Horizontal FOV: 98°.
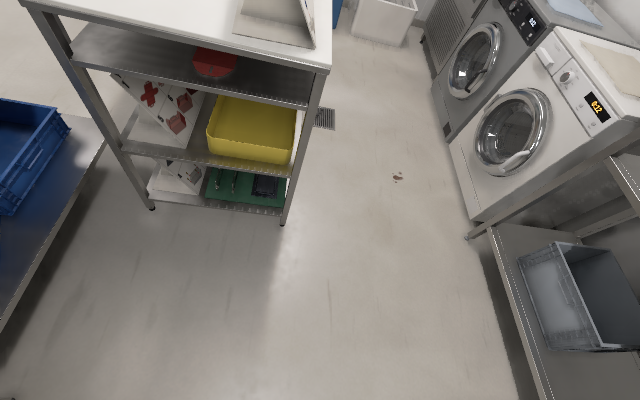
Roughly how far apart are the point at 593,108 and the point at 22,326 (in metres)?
2.261

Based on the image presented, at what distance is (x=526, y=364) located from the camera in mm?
1326

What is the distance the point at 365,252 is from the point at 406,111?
1230 millimetres

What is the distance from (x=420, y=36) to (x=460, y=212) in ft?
6.613

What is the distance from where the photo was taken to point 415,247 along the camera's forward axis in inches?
59.76

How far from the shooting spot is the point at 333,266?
1.357 metres

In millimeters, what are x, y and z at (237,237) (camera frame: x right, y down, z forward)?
(-389, 177, 1323)

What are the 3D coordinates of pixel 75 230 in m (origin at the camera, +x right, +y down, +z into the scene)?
(-1.029, 0.128, 1.181)

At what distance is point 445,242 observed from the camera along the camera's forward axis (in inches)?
62.20

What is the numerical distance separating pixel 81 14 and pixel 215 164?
506 mm

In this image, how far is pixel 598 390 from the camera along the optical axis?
1.131m

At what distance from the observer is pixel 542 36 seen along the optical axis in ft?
4.485

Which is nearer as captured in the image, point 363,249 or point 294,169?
point 294,169

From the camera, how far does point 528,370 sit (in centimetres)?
131.3

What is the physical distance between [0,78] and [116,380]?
166.9 cm

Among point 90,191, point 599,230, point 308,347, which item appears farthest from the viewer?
point 599,230

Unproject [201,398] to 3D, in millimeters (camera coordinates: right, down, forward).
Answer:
(-420, 704, 995)

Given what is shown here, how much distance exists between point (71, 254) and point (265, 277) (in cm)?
77.9

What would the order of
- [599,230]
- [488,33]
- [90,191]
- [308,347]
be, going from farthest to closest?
[488,33] → [599,230] → [90,191] → [308,347]

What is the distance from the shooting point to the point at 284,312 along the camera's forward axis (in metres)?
1.202

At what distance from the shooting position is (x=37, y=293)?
1042mm

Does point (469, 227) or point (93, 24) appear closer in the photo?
point (93, 24)

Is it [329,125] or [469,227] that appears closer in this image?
[469,227]
